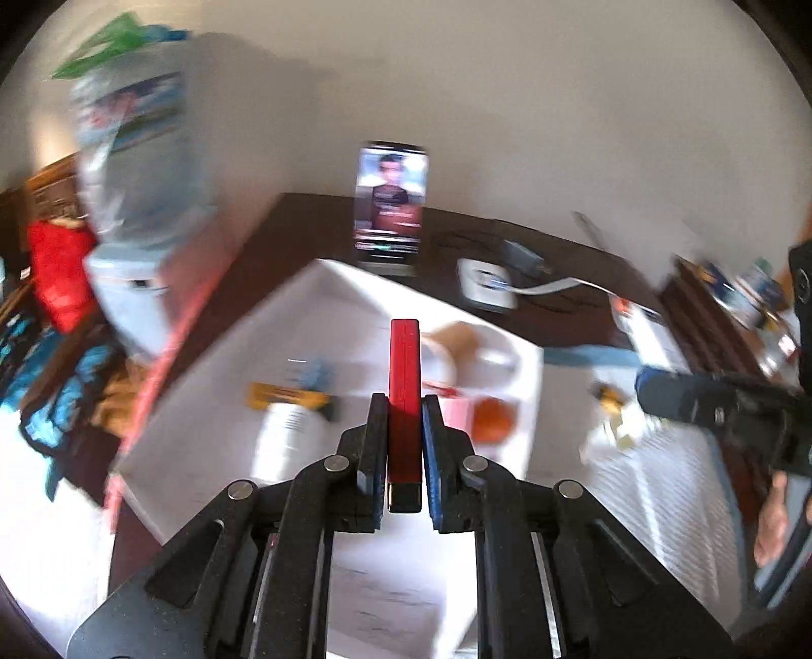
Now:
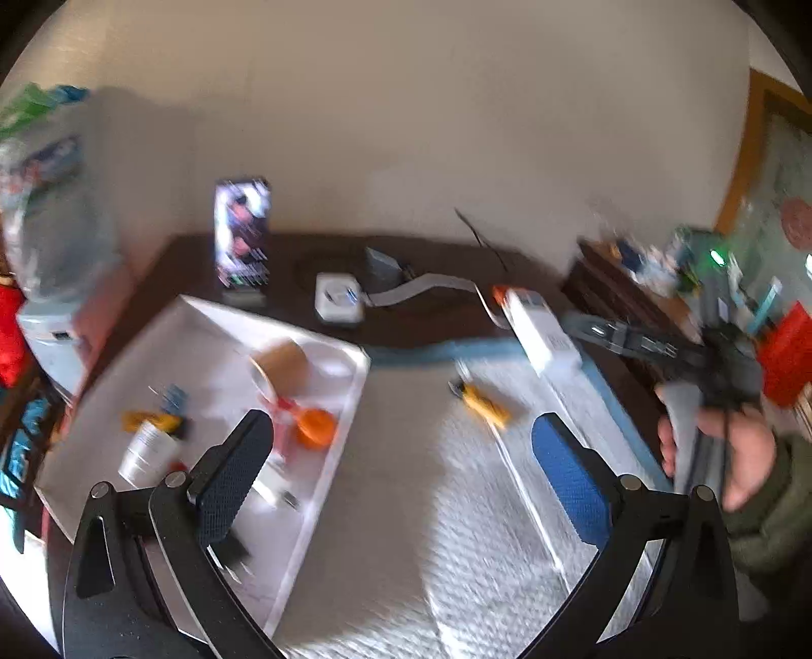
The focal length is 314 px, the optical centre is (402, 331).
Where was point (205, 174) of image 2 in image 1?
[324, 134]
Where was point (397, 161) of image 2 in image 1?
[527, 153]
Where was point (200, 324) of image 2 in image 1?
[339, 292]
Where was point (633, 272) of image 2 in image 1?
[720, 299]
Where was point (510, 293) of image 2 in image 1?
[631, 303]
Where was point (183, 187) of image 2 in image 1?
[298, 145]
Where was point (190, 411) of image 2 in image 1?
[336, 388]
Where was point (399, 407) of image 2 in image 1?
[553, 404]
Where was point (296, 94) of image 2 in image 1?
[432, 68]
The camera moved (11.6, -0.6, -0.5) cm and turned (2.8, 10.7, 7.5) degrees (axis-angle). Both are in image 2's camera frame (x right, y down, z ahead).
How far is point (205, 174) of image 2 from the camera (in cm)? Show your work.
Match in image 1: (324, 134)
Lens distortion: too large to triangulate
Depth ≈ 49.6 cm
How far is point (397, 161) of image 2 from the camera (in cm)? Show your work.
Match in image 1: (527, 153)
Lens distortion: too large to triangulate
Depth ≈ 59.4 cm
